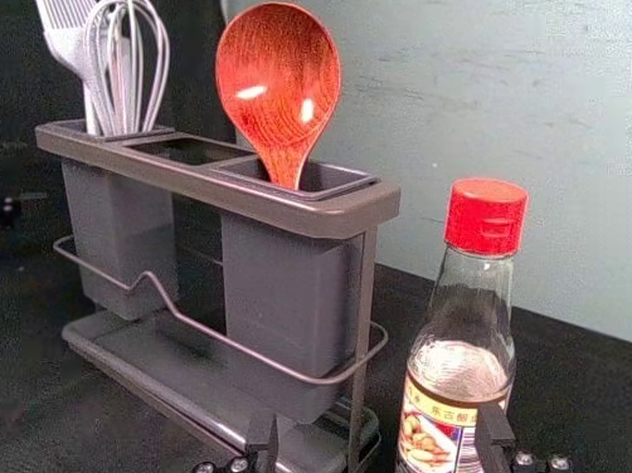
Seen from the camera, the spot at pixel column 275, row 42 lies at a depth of 242 mm.
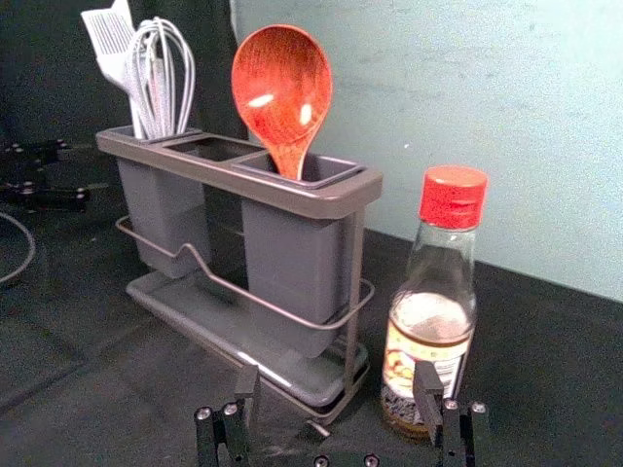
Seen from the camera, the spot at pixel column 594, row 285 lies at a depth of 654 mm.
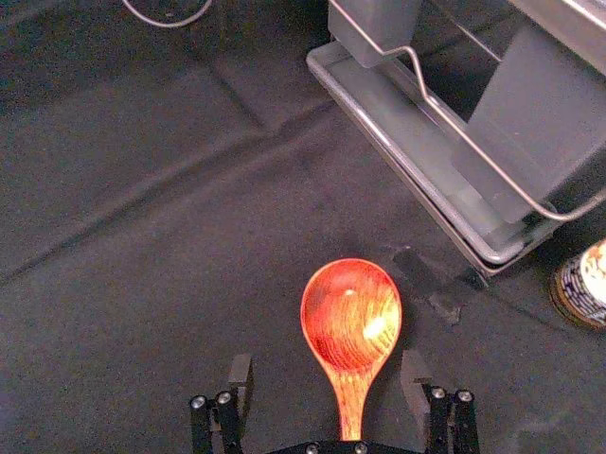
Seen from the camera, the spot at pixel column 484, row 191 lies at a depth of 236 mm.
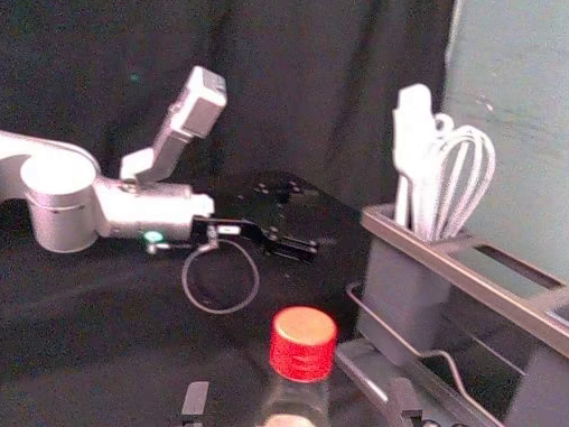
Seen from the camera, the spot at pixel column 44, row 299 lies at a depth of 483 mm.
